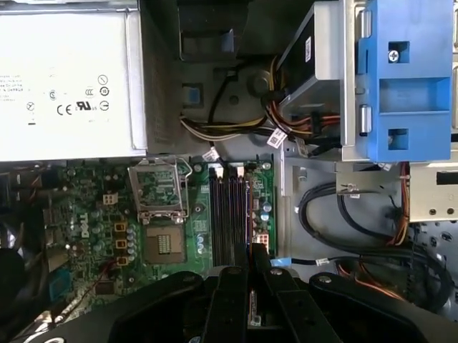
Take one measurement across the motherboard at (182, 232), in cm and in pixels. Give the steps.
Actual span ≈ 23.6 cm
Endpoints: (53, 243), (275, 225)
Span in the image = sqrt((275 - 53)^2 + (243 - 225)^2) = 223 px
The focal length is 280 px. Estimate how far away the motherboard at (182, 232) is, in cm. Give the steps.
Distance = focal length * actual span / span in the image = 280 * 23.6 / 223 = 29.6 cm
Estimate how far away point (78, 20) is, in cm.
14.5
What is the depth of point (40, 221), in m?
0.243
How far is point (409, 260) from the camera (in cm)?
27.9
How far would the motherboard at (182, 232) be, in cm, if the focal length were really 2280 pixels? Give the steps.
Distance = focal length * actual span / span in the image = 2280 * 23.6 / 223 = 241.3 cm
